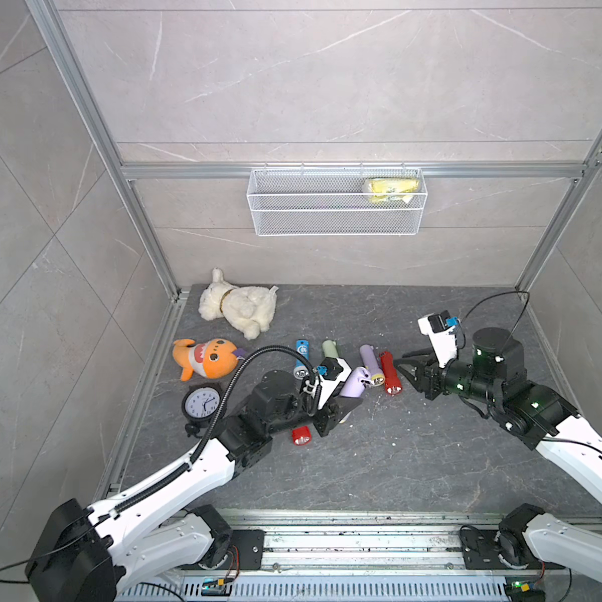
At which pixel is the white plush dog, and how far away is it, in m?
(250, 310), 1.037 m
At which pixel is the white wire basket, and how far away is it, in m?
(362, 200), 0.915 m
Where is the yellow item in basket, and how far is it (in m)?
(379, 190), 0.871 m
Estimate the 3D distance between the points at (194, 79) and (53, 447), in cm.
83.1
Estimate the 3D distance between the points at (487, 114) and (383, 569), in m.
1.019
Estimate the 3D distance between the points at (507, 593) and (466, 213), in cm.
90.5
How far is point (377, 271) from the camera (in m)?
1.213
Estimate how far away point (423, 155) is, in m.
0.920
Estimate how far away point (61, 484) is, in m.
0.775
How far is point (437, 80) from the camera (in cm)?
79.0
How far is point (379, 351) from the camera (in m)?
1.064
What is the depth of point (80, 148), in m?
0.822
